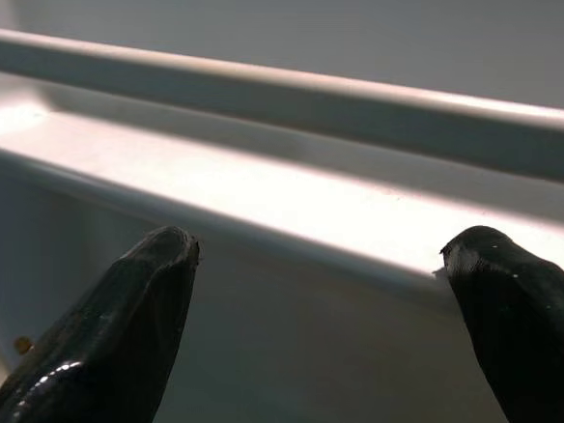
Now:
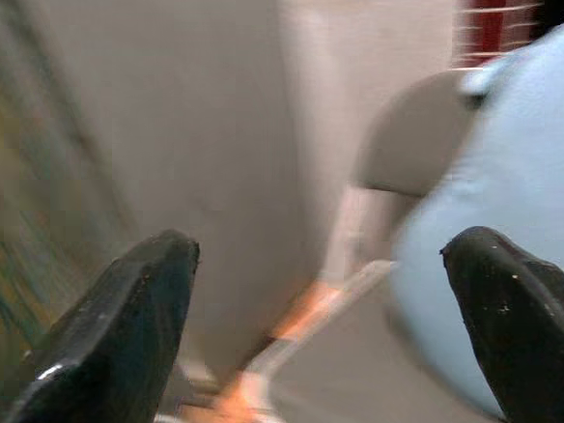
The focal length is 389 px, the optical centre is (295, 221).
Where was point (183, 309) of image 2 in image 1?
on the gripper
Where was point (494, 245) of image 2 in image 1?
on the gripper
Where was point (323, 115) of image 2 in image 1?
hidden
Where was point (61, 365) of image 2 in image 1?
on the gripper
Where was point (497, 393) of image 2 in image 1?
on the gripper
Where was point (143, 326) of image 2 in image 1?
on the gripper
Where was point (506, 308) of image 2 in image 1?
on the gripper
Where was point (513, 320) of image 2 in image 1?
on the gripper
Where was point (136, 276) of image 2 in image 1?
on the gripper
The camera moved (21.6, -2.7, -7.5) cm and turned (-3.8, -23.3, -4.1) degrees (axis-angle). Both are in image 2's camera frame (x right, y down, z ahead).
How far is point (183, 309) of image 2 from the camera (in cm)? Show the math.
Same point in image 1: it moves with the camera, so can't triangulate
Depth by eye ≈ 9.0 cm
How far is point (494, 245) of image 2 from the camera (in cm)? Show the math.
Same point in image 1: it moves with the camera, so can't triangulate
Depth by eye ≈ 8.4 cm
